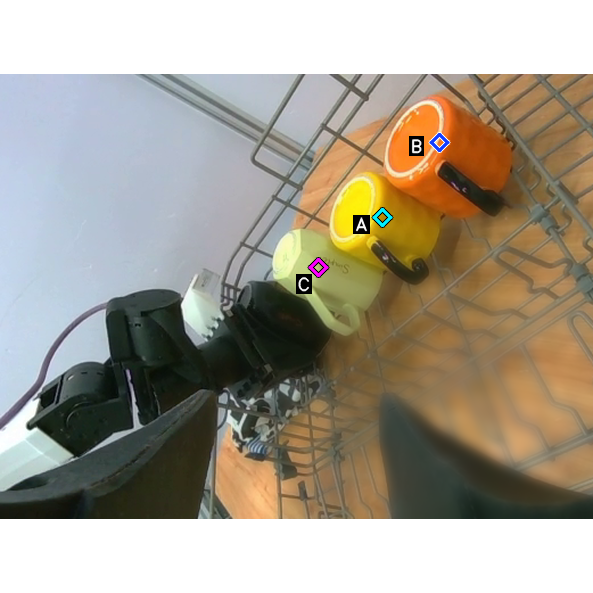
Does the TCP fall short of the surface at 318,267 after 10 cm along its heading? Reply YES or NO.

YES

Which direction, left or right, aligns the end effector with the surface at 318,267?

Right, judging by the image.

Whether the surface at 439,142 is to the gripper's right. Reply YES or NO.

YES

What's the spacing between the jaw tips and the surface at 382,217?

Something like 31.7 cm.

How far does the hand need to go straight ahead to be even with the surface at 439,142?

28.6 cm in the pointing direction.

